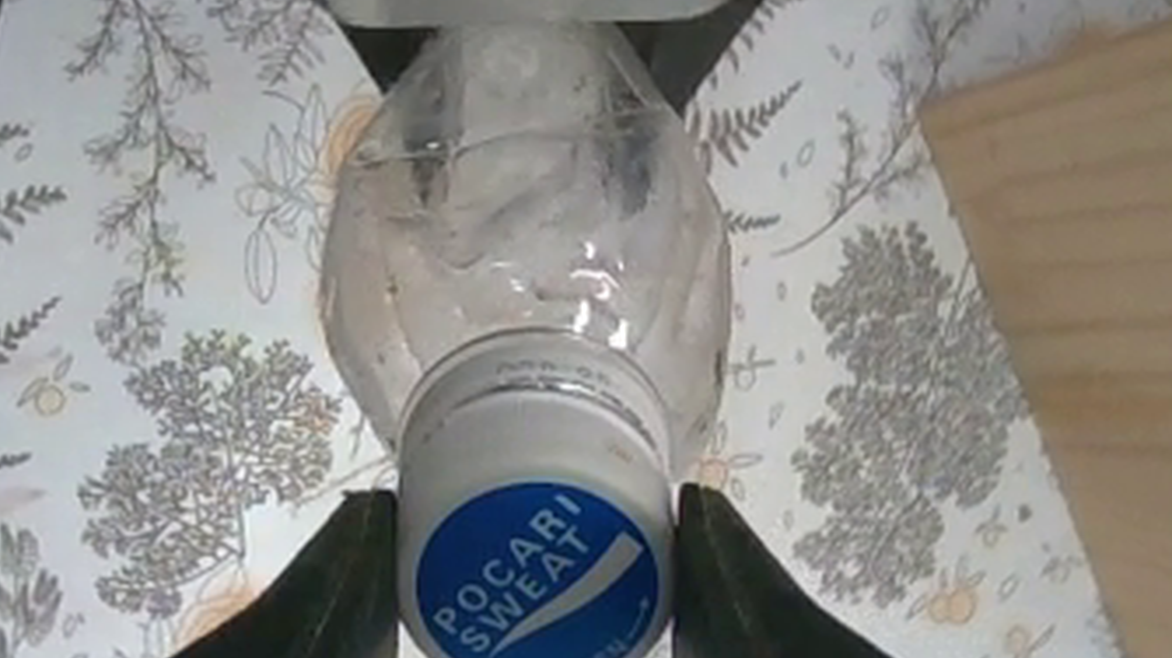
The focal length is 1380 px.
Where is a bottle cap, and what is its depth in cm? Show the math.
Position in the image: (533, 449)
Edge pixels: (400, 514), (669, 514)
Apparent span = 669 − 400 = 269 px
True span ≈ 2.7 cm
Distance = focal length × true span ÷ apparent span = 1380 × 2.7 ÷ 269 = 13.9 cm
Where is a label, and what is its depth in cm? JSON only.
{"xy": [533, 582], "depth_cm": 13.8}
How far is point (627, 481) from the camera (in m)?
0.140
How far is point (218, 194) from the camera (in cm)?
38.6
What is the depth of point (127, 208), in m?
0.380
